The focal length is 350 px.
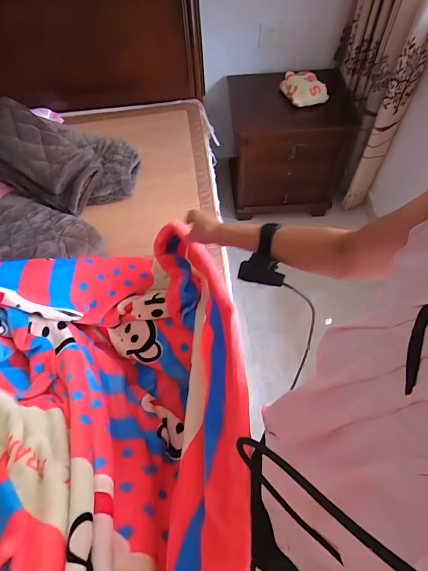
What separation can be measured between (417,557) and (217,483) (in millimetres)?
315

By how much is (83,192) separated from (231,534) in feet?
3.417

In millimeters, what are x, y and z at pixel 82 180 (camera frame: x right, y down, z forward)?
(-420, -335, 1106)

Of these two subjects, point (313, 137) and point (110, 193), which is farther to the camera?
point (313, 137)

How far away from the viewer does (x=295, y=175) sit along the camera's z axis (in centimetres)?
146.0

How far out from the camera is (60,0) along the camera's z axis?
44.72 inches

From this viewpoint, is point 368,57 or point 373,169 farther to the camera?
point 373,169

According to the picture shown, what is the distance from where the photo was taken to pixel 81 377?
2.100 feet

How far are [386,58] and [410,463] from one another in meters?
1.473

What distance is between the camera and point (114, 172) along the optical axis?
1.110 metres

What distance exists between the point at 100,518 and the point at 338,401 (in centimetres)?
36.3

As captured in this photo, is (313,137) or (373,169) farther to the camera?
(373,169)

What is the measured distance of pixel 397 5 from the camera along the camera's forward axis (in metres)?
1.157

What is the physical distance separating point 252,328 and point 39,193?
36.17 inches

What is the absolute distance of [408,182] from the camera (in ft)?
5.250

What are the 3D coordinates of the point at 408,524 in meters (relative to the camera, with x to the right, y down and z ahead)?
(0.101, 0.125, 0.181)

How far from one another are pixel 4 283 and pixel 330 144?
125.2cm

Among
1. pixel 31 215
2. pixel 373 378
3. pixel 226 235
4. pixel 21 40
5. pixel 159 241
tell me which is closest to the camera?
pixel 373 378

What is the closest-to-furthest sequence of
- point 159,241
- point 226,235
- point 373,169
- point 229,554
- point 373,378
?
point 373,378, point 229,554, point 226,235, point 159,241, point 373,169

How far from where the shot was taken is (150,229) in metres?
1.105

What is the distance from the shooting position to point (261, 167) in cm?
141.0

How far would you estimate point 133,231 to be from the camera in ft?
3.646

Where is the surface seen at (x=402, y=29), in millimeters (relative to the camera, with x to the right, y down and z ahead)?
(657, -893, 1205)
